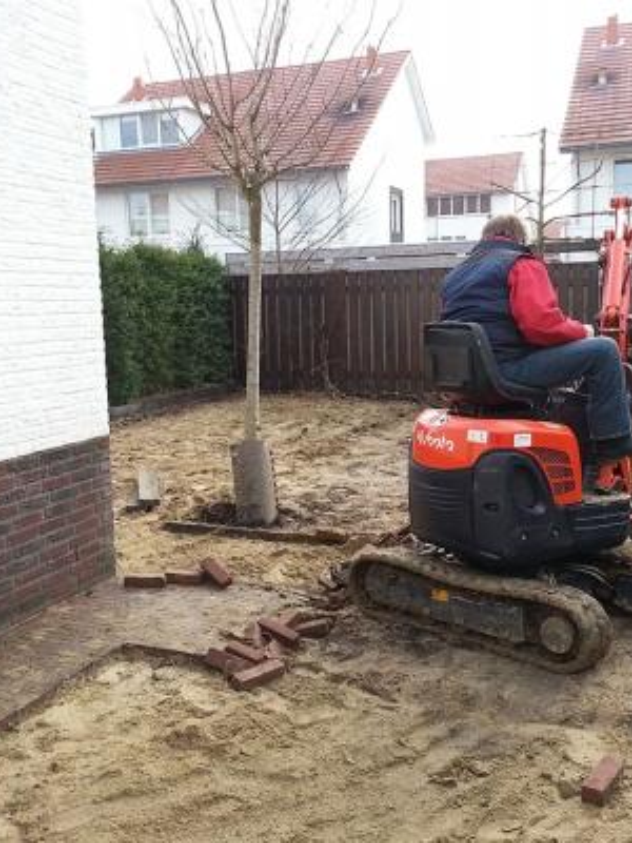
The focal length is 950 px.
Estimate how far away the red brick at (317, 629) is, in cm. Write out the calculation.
Opposite edges: (295, 630), (333, 624)
Real size ≈ 19.7 cm
Size in the image = √((333 - 295)² + (630 - 624)²) = 38 px
Distance from the camera = focal length · real size / size in the image = 950 · 19.7 / 38 = 492.5 cm
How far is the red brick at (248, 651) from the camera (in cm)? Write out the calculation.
Opposite edges: (225, 642), (266, 660)
Real size ≈ 20.9 cm
Size in the image = √((266 - 225)² + (660 - 642)²) = 45 px
Distance from the camera = focal length · real size / size in the image = 950 · 20.9 / 45 = 441.2 cm
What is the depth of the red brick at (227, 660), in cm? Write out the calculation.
Opposite edges: (208, 649), (244, 669)
Real size ≈ 18.9 cm
Size in the image = √((244 - 208)² + (669 - 649)²) = 41 px
Distance from the camera = focal length · real size / size in the image = 950 · 18.9 / 41 = 437.9 cm
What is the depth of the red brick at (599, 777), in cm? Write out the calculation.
Opposite edges: (616, 756), (587, 803)
Real size ≈ 18.8 cm
Size in the image = √((616 - 587)² + (803 - 756)²) = 55 px
Distance from the camera = focal length · real size / size in the image = 950 · 18.8 / 55 = 324.7 cm
